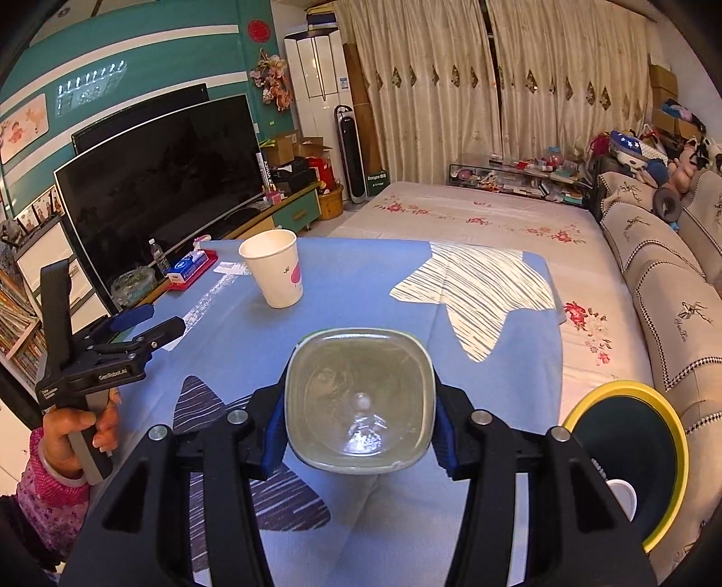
**Question:** As seen in the photo, which lies farther from the camera: the point at (246, 416) or the point at (334, 168)?
**Answer:** point at (334, 168)

**Question:** Depth estimate for the point at (432, 79), please. Give it in m.
**Answer:** 1.89

**Question:** How far does the point at (385, 144) lie from the point of view of this shot (m)?
**Answer:** 2.52

**Question:** Can you tell if the point at (455, 495) is more than 0.4 m away from the camera? Answer yes or no.
**Answer:** no

**Question:** How far are the point at (432, 79) and the point at (365, 94) from each other (m)?
**Answer:** 0.69

